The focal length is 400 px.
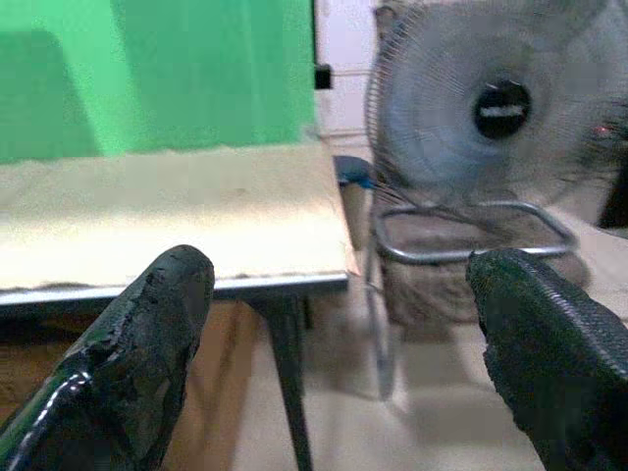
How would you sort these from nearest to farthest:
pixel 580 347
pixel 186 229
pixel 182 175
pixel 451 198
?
pixel 580 347 < pixel 186 229 < pixel 182 175 < pixel 451 198

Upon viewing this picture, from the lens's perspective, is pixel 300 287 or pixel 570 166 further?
pixel 570 166

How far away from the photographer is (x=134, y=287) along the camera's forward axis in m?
0.074

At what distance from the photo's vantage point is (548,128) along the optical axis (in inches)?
25.51

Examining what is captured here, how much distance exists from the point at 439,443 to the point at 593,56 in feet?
2.474

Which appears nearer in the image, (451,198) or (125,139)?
(125,139)

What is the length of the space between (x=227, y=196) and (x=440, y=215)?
54.9 centimetres

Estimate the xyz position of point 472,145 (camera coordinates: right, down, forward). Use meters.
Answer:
(0.268, -0.148, 0.680)

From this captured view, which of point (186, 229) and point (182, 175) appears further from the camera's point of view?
point (182, 175)

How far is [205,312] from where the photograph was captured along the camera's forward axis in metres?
0.096

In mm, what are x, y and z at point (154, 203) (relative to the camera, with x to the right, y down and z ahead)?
(-190, -34, 465)

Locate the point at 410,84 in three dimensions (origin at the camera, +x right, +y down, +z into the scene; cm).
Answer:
(16.2, -25.2, 67.7)

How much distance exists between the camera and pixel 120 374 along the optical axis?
61mm

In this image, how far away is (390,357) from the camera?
0.963 meters

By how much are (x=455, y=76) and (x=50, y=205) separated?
614 mm

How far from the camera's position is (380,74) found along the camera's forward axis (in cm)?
70.6

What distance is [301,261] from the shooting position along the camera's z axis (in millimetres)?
345

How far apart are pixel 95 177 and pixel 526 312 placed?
593 millimetres

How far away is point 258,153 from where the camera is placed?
57.8 cm

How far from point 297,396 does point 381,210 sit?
0.511m

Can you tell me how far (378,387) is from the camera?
93.6 centimetres

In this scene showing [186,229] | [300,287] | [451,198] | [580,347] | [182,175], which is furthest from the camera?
[451,198]
